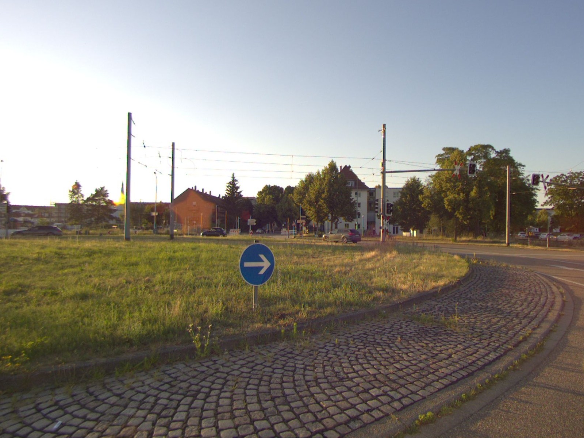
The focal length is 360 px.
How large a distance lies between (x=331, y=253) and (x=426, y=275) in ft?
19.6

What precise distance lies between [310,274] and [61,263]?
21.4ft

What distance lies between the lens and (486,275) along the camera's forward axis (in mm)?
10140

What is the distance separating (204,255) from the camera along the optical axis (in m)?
11.1

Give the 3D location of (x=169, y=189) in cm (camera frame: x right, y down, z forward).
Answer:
(-1132, -264, 3343)

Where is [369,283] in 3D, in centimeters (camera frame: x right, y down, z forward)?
(163, 129, 752)

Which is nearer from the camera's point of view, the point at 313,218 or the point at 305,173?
the point at 313,218

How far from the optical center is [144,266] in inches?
347

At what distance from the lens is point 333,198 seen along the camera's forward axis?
55.8 metres

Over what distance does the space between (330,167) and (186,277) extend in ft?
174

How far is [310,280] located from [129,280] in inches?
137

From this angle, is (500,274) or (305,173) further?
(305,173)

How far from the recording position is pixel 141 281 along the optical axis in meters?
6.74

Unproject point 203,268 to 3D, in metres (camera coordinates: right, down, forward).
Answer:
(-2.10, 1.13, 8.58)

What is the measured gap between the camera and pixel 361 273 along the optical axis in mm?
9077

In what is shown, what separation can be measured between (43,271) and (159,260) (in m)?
2.60

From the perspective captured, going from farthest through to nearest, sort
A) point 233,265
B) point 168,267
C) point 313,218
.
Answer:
1. point 313,218
2. point 168,267
3. point 233,265

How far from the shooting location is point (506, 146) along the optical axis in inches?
2013

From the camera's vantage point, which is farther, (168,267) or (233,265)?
(168,267)

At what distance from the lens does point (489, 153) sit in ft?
162

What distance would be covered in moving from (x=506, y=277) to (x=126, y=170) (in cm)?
2306

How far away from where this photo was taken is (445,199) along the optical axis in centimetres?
4388

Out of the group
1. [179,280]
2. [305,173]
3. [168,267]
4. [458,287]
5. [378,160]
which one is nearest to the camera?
[179,280]
